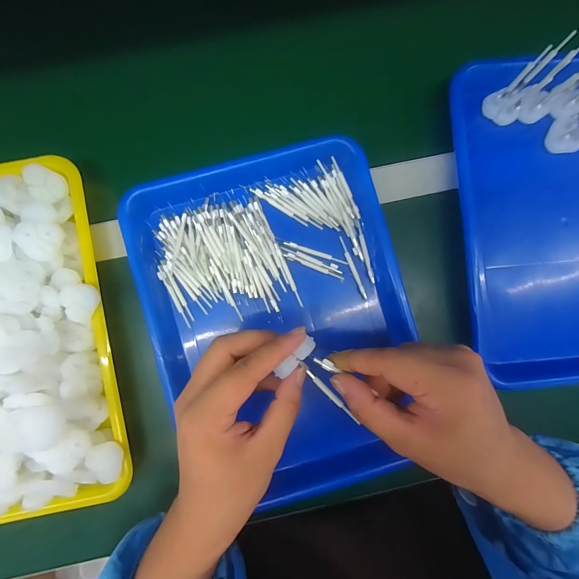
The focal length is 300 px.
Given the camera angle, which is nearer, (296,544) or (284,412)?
(284,412)

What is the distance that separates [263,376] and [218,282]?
0.449 ft

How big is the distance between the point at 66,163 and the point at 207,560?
355 mm

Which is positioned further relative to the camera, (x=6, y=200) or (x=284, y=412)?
(x=6, y=200)

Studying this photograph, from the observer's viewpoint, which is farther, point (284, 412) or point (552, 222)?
point (552, 222)

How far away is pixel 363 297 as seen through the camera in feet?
1.027

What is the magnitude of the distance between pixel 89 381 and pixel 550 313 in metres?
0.488

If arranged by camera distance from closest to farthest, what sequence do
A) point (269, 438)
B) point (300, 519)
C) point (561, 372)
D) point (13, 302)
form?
point (269, 438), point (13, 302), point (300, 519), point (561, 372)

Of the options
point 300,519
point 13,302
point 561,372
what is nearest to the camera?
point 13,302

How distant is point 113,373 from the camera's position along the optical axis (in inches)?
11.29

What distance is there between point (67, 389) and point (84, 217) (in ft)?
0.533

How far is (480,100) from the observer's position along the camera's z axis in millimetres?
315

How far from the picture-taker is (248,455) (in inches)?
7.71

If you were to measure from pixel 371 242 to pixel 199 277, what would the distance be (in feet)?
0.591

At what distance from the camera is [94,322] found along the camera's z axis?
0.927 ft

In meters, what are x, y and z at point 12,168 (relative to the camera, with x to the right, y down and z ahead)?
(-0.274, -0.119, 0.293)

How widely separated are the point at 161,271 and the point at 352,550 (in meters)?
0.316

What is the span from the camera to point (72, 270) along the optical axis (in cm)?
29.7

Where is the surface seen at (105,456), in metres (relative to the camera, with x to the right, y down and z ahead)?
(-0.173, 0.157, 0.279)

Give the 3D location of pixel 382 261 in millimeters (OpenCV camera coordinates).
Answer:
(95, -28, 304)

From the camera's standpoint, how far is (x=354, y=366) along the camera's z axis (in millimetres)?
210

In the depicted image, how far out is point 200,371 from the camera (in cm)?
21.2

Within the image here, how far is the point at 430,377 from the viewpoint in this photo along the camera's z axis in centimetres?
18.1
